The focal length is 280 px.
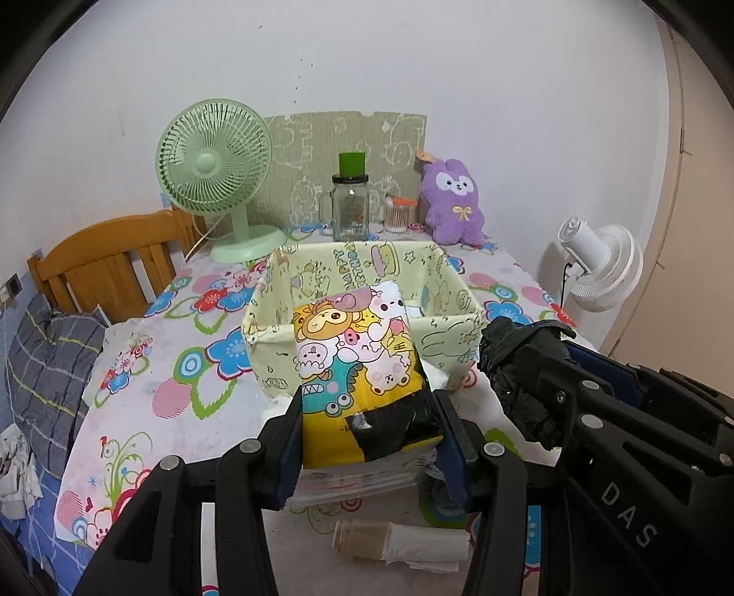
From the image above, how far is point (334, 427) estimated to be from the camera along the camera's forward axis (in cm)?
9.3

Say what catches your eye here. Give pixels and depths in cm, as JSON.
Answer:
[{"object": "pale-yellow cartoon-printed fabric storage box", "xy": [270, 348], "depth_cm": 20.5}]

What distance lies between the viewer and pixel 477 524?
0.167 m

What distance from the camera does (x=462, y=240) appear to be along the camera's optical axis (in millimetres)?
581

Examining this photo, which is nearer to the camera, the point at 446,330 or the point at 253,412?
the point at 446,330

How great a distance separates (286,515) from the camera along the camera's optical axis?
0.176m

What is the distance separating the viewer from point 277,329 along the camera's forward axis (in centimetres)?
19.9

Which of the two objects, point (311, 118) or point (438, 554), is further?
point (311, 118)

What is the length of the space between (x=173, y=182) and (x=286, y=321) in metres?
0.350

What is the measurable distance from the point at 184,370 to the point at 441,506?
1.036 feet

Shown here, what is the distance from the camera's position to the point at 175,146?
1.031 feet

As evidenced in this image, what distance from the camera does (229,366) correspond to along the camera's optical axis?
299 millimetres

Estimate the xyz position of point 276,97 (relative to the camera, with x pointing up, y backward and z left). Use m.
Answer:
(0.503, -0.461, 0.210)

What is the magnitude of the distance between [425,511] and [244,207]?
589 millimetres

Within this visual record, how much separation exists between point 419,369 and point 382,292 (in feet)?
0.128

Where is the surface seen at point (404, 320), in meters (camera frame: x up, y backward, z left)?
(0.000, -0.115, -0.014)

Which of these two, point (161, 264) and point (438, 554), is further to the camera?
point (161, 264)

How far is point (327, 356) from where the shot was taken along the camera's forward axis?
10.8cm
